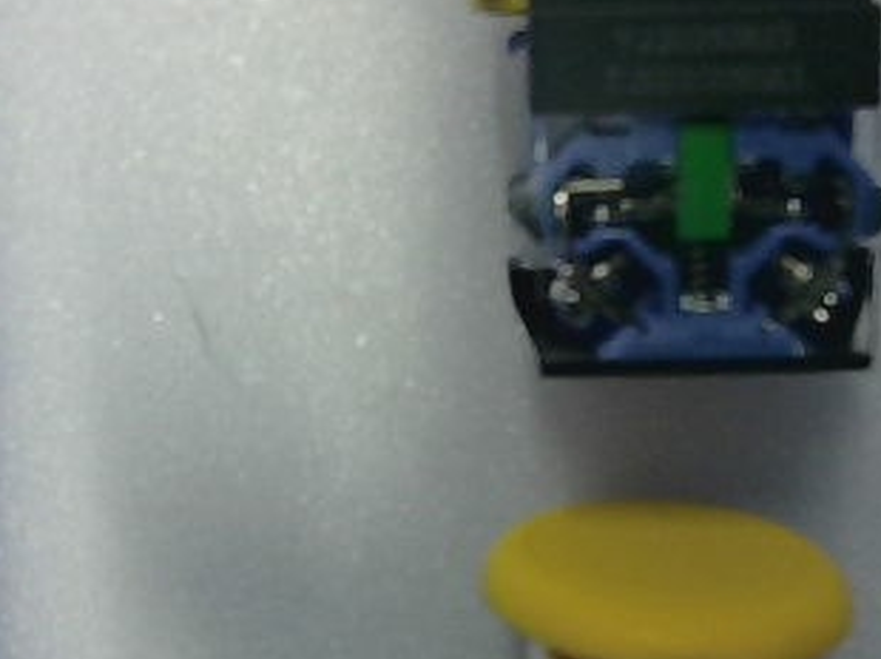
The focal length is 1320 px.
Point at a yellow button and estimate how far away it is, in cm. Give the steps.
Pixel: (669, 589)
Edges: (487, 589), (848, 589)
Apparent size = 848 - 487 = 361 px
Actual size ~ 3.7 cm
Distance = focal length * actual size / apparent size = 1320 * 3.7 / 361 = 13.5 cm
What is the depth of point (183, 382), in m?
0.156
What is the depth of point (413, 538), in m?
0.159
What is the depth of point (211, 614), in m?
0.160
